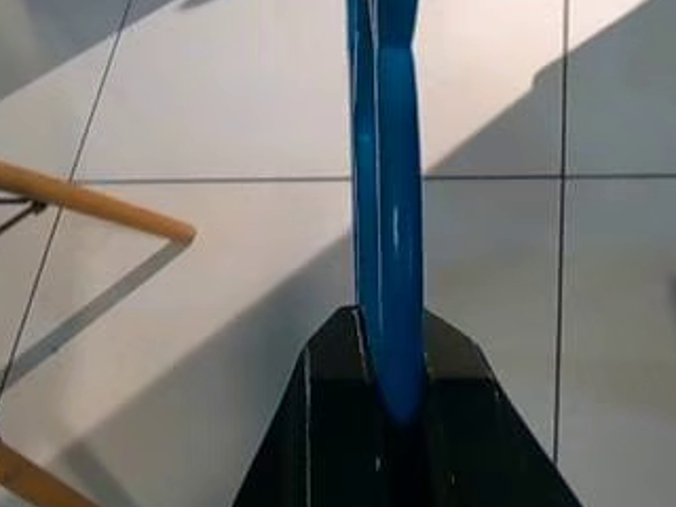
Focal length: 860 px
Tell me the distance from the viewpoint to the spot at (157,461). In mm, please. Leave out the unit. 851
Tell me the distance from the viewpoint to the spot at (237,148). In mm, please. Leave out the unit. 1002
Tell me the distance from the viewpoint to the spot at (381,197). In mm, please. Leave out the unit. 82
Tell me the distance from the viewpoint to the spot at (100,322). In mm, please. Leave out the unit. 952
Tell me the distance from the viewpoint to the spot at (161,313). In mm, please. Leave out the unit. 934
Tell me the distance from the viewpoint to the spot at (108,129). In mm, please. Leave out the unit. 1084
